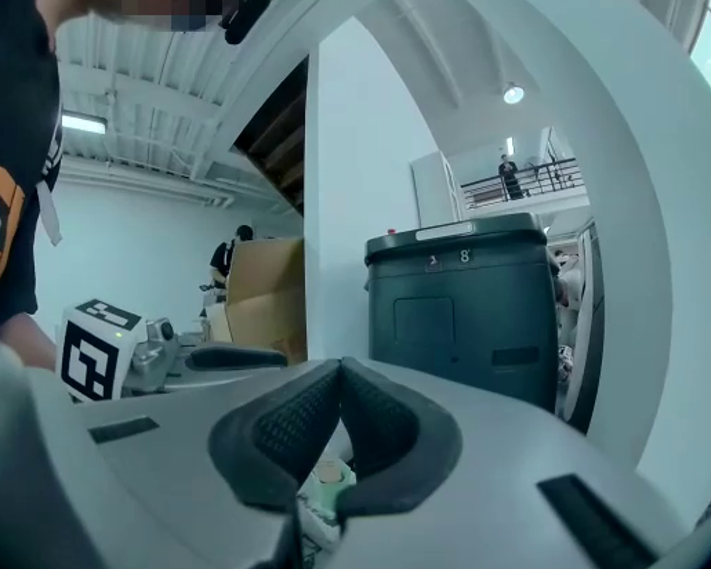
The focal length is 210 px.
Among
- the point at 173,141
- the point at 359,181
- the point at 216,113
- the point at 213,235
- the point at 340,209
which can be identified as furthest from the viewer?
the point at 213,235

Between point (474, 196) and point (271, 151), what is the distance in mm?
5371

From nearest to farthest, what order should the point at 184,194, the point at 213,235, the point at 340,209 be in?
the point at 340,209, the point at 184,194, the point at 213,235

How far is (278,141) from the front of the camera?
1.748 m

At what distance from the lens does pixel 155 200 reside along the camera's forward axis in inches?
84.72

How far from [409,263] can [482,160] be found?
6414mm

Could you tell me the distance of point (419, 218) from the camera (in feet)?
5.062

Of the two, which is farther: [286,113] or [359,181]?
[286,113]

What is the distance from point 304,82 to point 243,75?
0.498 meters

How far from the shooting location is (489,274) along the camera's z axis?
1.490ft

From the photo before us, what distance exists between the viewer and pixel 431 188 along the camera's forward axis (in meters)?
1.456

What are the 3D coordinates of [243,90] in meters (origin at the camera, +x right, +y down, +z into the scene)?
(-0.843, -1.437, 1.030)

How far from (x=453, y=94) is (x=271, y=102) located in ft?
17.134

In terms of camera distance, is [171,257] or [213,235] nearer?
[171,257]

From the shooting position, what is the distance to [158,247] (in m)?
2.257

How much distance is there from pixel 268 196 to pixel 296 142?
5.029 feet

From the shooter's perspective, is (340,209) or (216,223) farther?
(216,223)

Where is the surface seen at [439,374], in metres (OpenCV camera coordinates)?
(0.215, 0.235, 0.507)

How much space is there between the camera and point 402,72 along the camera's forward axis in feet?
10.731

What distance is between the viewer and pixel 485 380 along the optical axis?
1.492ft

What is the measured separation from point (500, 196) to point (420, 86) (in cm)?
352.7

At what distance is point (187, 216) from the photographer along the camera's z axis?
2.533m

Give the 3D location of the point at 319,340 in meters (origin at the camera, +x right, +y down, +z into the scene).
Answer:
(-0.130, 0.207, 0.755)
